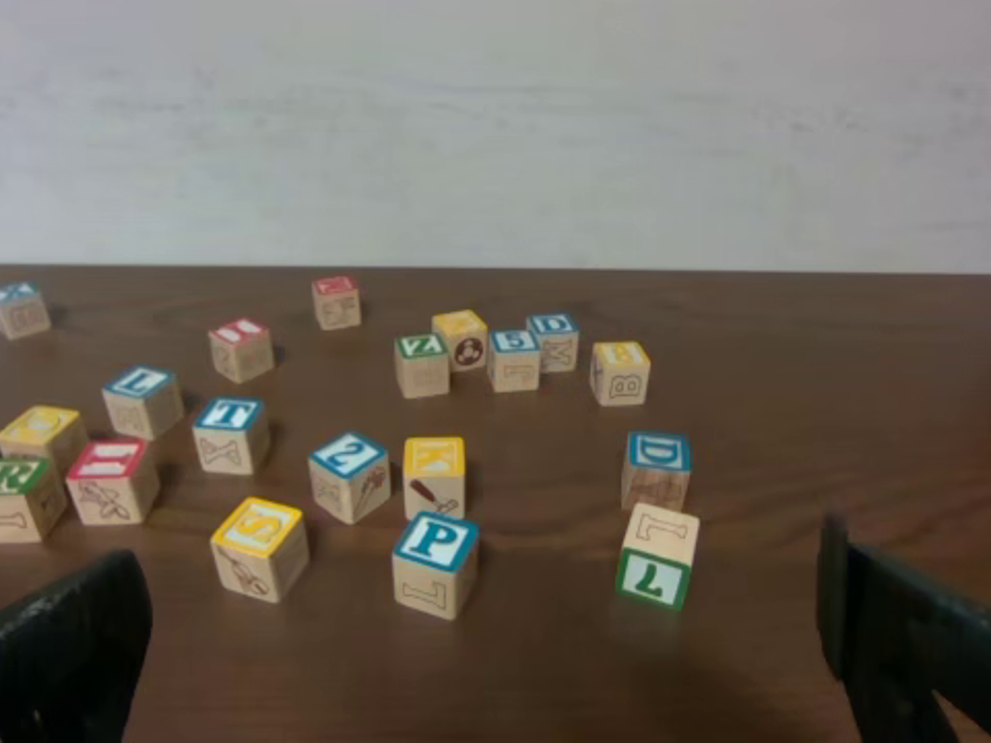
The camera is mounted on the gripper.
If this image were mirrored left-to-right, would the yellow-faced cube at (618, 370) then be to the right or left of the patterned cube at (347, 465)?
Answer:
Left.
Seen from the camera, does reaching the yellow-faced cube at (618, 370) from its left put the hand between the patterned cube at (347, 465) and the yellow-faced cube at (618, 370)?
Answer:
Yes.
